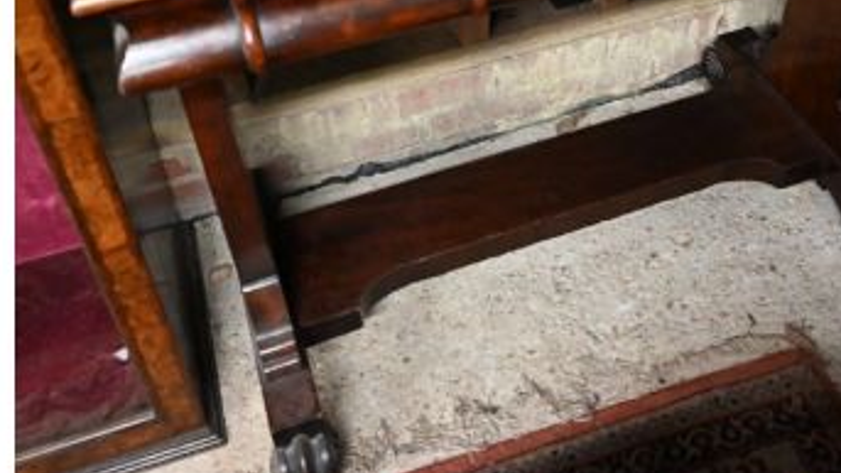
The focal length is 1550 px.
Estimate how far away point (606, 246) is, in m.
2.257
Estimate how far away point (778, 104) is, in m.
2.296
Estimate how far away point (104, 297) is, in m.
1.832
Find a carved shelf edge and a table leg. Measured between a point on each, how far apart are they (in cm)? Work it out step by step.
Carved shelf edge: at (565, 192), depth ≈ 215.0 cm
Table leg: at (839, 84), depth ≈ 224.2 cm
Offset in the image plane ≈ 42.2 cm
Depth offset = 224.2 − 215.0 = 9.2 cm
Total distance = √(offset in the image plane² + depth offset²) = √(42.2² + 9.2²) = 43.2 cm
